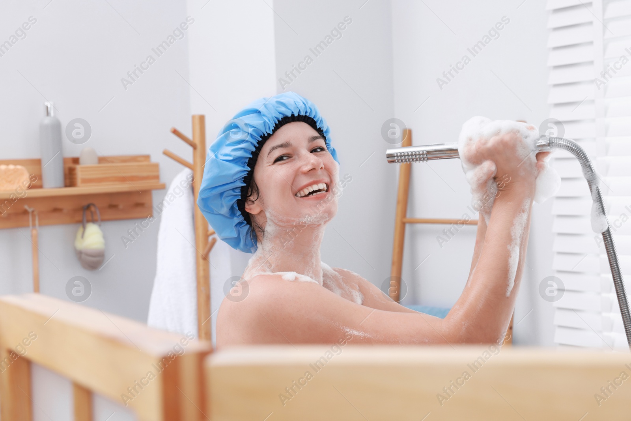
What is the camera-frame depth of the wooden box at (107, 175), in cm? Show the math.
Opposite edges: (67, 175), (159, 171)
True span across the line of sight: about 33.0 cm
Span in the image = sqrt((159 - 67)^2 + (175 - 171)^2) = 92 px
Focal length: about 540 px
Depth = focal length * true span / span in the image = 540 * 33.0 / 92 = 193.7 cm
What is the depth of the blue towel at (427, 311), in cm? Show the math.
Opposite edges: (405, 306), (449, 311)
True span across the line of sight: about 15.5 cm
Span in the image = sqrt((449 - 405)^2 + (311 - 306)^2) = 44 px
Depth = focal length * true span / span in the image = 540 * 15.5 / 44 = 190.2 cm
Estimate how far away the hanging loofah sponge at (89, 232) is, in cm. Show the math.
Opposite edges: (90, 203), (90, 270)
True span across the line of sight: about 23.5 cm
Span in the image = 270 - 203 = 67 px
Depth = focal length * true span / span in the image = 540 * 23.5 / 67 = 189.4 cm
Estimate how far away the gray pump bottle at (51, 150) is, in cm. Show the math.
Opposite edges: (48, 101), (53, 187)
True span across the line of sight: about 29.2 cm
Span in the image = sqrt((53 - 48)^2 + (187 - 101)^2) = 86 px
Depth = focal length * true span / span in the image = 540 * 29.2 / 86 = 183.3 cm
